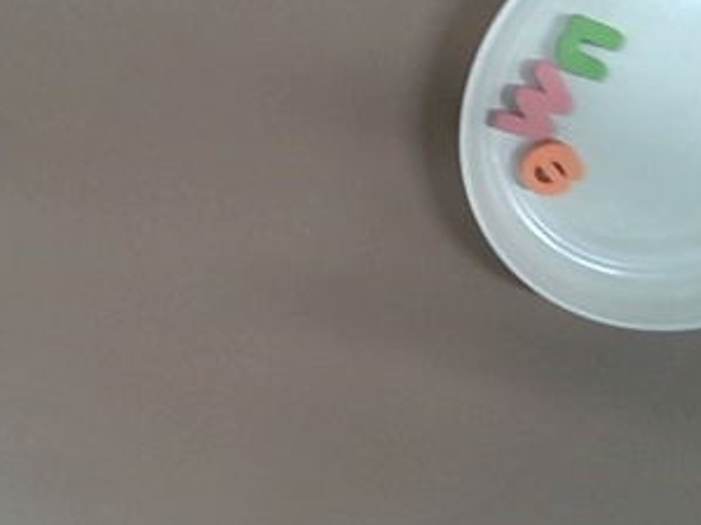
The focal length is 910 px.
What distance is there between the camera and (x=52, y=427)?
501 millimetres

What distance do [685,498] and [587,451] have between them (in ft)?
0.21

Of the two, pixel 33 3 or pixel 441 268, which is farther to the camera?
pixel 441 268

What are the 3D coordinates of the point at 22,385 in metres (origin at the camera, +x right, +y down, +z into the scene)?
(-0.183, 0.069, 0.490)

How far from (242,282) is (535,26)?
187 millimetres

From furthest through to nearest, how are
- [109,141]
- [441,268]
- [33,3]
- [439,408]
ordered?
[439,408] → [441,268] → [109,141] → [33,3]

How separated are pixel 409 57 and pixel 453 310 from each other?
0.434 ft

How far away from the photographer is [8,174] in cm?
43.7

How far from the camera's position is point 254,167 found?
438mm

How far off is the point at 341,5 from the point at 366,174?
81 mm

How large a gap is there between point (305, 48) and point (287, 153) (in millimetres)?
52

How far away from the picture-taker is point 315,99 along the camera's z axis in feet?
1.39

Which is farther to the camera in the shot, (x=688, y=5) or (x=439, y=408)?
(x=439, y=408)

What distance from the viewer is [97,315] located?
18.57 inches

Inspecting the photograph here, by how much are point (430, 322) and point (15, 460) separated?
25.2cm

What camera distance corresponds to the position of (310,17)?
1.338 feet

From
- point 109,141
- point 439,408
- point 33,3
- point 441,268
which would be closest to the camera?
point 33,3

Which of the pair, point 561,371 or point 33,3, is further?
point 561,371

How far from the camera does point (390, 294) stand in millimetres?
467

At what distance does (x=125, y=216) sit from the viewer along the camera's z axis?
44.8 centimetres

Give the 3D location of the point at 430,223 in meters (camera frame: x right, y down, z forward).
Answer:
(0.038, -0.019, 0.451)

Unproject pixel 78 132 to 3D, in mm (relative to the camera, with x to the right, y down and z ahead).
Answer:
(-132, -64, 429)

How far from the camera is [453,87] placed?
422 millimetres
